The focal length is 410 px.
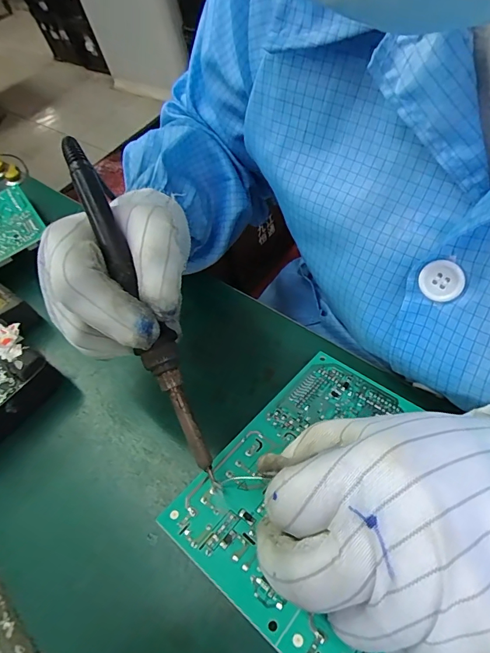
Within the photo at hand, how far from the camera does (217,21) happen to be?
29.4cm

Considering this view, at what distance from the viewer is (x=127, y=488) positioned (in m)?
0.253

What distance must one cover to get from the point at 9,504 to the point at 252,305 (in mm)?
214

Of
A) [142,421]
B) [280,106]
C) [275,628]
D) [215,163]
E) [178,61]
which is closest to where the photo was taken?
[275,628]

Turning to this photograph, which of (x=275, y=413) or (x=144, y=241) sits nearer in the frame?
(x=144, y=241)

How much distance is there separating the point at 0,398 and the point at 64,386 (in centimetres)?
5.2

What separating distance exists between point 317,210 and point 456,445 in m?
0.140

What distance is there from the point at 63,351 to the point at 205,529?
194mm

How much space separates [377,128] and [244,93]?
134 millimetres

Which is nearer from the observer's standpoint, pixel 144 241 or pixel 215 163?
pixel 144 241

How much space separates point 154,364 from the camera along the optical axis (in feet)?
0.662

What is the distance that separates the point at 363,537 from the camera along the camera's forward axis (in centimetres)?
13.7

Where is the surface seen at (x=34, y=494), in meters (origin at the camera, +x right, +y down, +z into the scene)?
(-0.137, 0.109, 0.263)

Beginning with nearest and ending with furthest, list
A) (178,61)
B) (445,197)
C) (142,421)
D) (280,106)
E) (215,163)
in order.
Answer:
(445,197) → (280,106) → (142,421) → (215,163) → (178,61)

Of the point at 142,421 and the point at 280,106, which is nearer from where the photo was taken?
the point at 280,106

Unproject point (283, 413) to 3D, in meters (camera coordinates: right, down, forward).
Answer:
(0.023, 0.052, 0.240)

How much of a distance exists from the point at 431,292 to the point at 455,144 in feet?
0.215

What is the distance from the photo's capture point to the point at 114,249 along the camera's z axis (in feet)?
0.688

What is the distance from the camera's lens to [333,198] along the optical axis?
0.732ft

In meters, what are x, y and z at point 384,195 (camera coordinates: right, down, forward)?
(0.072, -0.068, 0.210)

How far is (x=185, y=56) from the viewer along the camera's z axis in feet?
6.638

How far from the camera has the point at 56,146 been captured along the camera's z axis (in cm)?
226.3

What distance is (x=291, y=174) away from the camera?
235 millimetres
